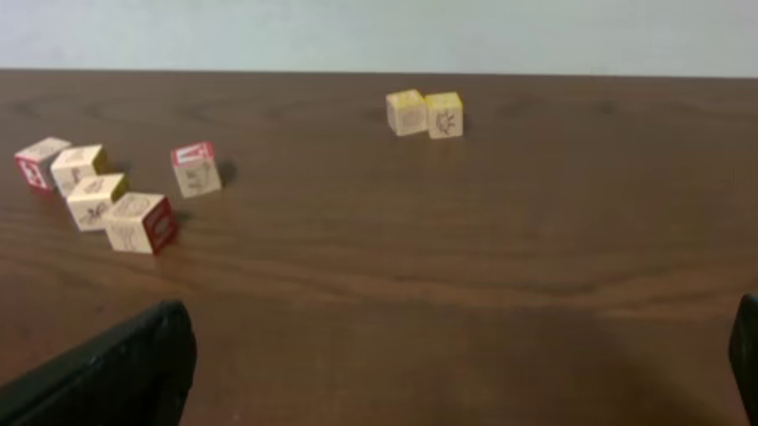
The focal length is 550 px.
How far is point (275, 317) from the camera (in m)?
0.318
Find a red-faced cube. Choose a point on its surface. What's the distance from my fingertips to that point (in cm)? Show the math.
Where the fingertips would meet: pixel (449, 345), depth ≈ 9.5 cm
Red-faced cube: pixel (37, 155), depth ≈ 43.3 cm
Forward = object depth - fingertip depth = 43.3 - 9.5 = 33.8 cm
Right of the fingertips ≈ -33.2 cm
Down from the fingertips ≈ -2.7 cm
Distance = √(forward² + right² + down²) = √(33.8² + (-33.2)² + (-2.7)²) = 47.5 cm
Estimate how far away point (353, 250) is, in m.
0.368
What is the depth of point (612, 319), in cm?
31.0
